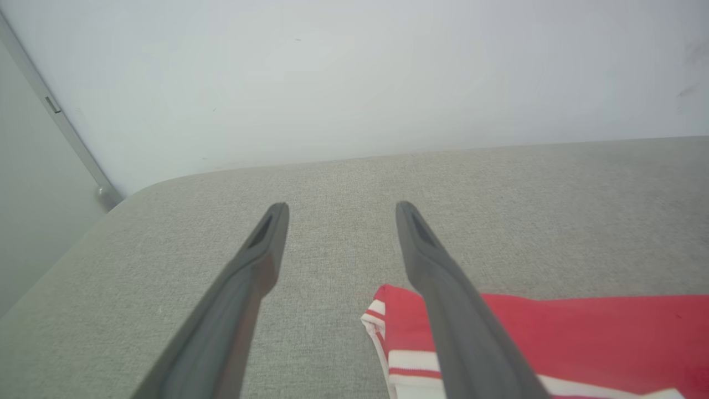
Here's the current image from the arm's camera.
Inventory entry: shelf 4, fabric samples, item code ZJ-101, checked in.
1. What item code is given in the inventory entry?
The item code is ZJ-101.
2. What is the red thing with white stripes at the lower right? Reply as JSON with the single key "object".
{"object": "cloth"}
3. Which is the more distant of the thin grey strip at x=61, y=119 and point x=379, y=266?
That's the thin grey strip at x=61, y=119.
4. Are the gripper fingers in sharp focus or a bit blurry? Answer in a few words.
A bit blurry
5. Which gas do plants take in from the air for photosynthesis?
Plants take in carbon dioxide for photosynthesis.
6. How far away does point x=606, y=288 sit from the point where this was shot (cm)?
Maybe 20.8 cm.
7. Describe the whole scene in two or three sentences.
Two dark grey gripper fingers reach in from the bottom of the photo over a grey, textured surface. A red cloth with white stripes lies at the lower right. Behind the surface is a plain, pale wall.
